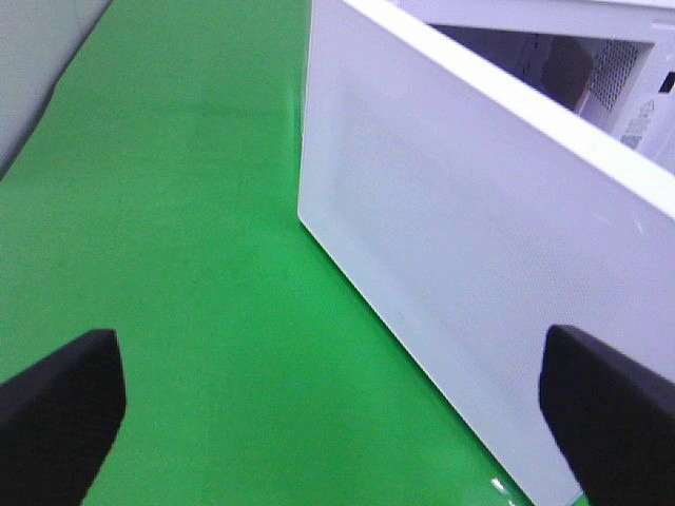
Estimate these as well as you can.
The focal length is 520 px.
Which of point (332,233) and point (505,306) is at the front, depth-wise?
That would be point (505,306).
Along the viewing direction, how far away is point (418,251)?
I'd say 388 mm.
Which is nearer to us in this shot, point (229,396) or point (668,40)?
Looks like point (229,396).
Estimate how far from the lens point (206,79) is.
I'd say 757 mm.
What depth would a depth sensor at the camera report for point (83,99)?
Looks like 699 mm.
